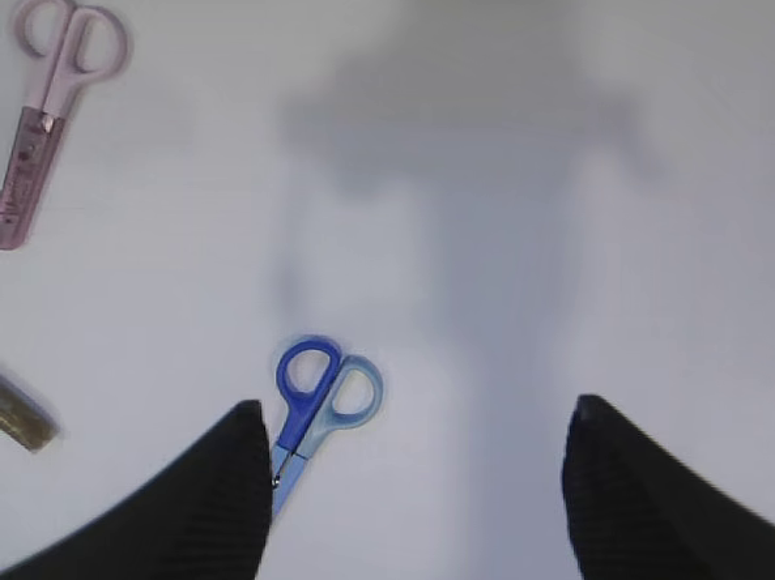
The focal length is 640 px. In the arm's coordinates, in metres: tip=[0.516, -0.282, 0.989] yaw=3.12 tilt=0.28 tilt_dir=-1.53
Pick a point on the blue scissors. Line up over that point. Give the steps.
Blue scissors: at (315, 404)
Going straight down, the gripper lands at: (414, 274)
Error right in the image ≈ -0.049 m
Error up in the image ≈ -0.063 m
Image right, in the arm's axes = (cos(yaw), sin(yaw)) = (cos(3.12), sin(3.12)) = (-1.000, 0.022)
Image up, in the arm's axes = (-sin(yaw), cos(yaw)) = (-0.022, -1.000)
Move = error right * image right + error up * image up = -0.049 * (-1.000, 0.022) + (-0.063) * (-0.022, -1.000) = (0.050, 0.062) m
New position = tip + move = (0.516, -0.282) + (0.050, 0.062) = (0.566, -0.220) m
Distance to move = sqrt(0.050^2 + 0.062^2) = 0.080 m
Already lined up (within 0.02 m)? 0.080 >= 0.02, so no
